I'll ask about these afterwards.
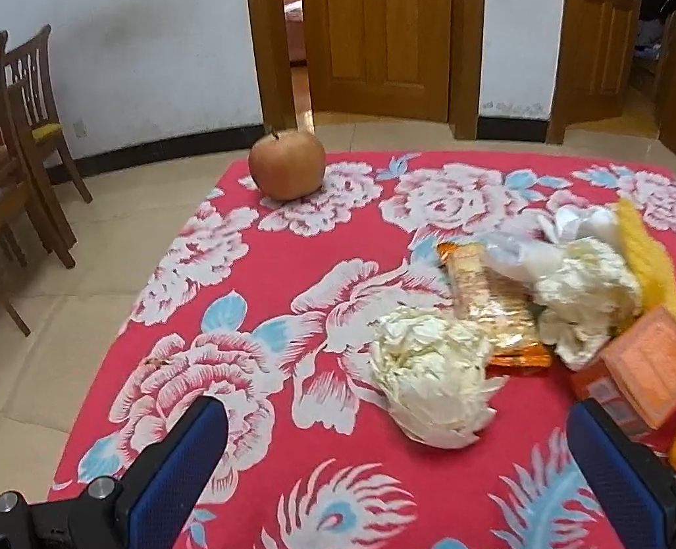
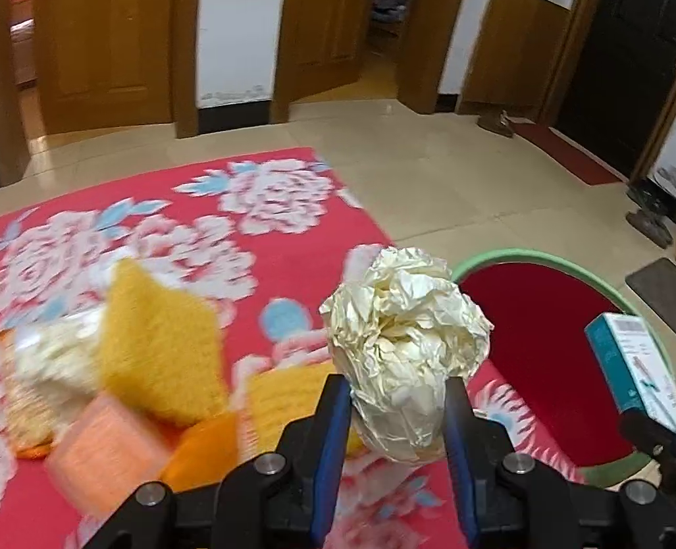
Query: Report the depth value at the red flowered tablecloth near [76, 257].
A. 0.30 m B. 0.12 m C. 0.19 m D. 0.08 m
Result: A.
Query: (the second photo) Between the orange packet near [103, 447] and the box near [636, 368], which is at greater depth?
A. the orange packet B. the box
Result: B.
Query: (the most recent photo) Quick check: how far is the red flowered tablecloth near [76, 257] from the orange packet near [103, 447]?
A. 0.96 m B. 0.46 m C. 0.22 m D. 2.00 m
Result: C.
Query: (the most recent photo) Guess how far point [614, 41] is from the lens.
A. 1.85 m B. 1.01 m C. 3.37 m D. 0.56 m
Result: A.
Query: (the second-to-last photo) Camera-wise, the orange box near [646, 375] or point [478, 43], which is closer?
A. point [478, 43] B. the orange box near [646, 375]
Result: B.
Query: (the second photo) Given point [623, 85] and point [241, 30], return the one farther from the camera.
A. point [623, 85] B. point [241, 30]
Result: A.
